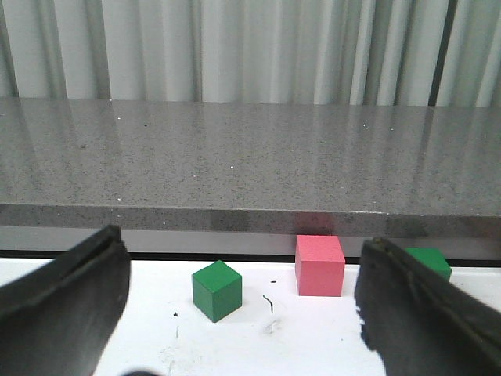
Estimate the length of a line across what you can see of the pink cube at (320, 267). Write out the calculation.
Real size: about 8.2 cm
Opposite edges: (320, 236), (320, 295)
Apparent size = 295 - 236 = 59 px
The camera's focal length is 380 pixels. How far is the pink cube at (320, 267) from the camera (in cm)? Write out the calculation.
Depth = focal length * real size / apparent size = 380 * 8.2 / 59 = 52.8 cm
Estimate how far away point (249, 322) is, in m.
0.494
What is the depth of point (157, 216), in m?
0.578
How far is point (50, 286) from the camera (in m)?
0.074
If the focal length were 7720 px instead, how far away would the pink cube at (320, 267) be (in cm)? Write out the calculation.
Depth = focal length * real size / apparent size = 7720 * 8.2 / 59 = 1072.9 cm
